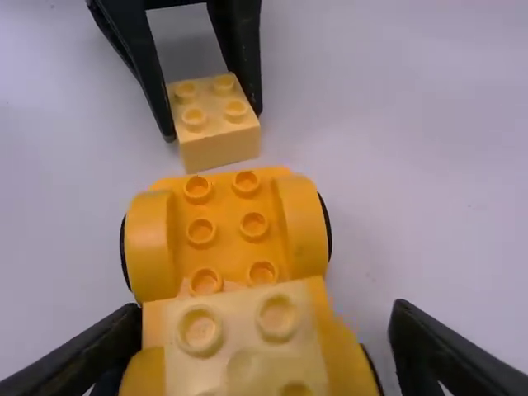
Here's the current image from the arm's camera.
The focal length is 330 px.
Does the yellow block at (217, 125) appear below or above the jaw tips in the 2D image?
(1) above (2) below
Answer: 1
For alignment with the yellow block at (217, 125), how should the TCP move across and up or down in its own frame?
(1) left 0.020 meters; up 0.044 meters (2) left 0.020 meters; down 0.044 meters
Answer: 1
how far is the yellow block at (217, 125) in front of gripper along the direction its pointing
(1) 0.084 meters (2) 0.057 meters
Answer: 2
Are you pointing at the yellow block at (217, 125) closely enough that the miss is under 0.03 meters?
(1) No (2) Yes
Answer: 1
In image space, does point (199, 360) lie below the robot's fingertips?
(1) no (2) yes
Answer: 2
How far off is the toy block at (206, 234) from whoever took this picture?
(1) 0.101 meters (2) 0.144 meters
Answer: 1
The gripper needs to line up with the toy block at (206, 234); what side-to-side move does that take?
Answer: left 0.019 meters
